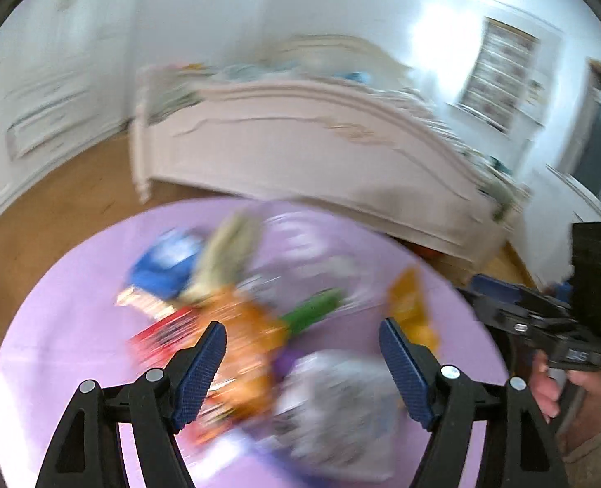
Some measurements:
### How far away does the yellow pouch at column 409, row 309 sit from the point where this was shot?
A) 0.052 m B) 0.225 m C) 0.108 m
B) 0.225 m

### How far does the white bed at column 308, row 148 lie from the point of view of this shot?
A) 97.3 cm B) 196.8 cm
A) 97.3 cm

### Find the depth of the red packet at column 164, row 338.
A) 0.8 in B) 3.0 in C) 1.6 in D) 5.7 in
D) 5.7 in

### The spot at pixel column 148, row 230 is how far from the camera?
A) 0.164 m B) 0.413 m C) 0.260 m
C) 0.260 m

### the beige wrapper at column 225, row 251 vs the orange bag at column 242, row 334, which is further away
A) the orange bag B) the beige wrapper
B) the beige wrapper

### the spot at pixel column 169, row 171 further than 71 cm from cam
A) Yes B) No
A) Yes

